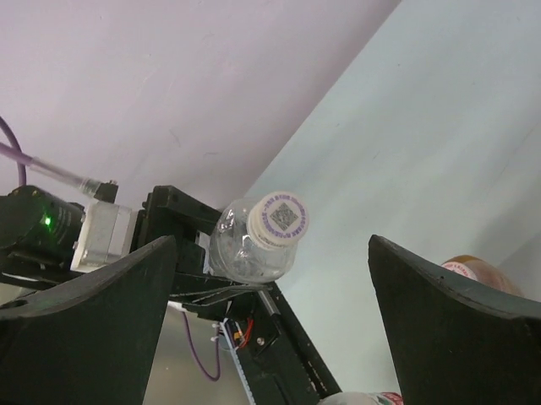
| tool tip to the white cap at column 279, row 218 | 26mm. |
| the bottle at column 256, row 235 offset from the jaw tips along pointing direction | 18mm. |
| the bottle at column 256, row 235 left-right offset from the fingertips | Left by 8mm. |
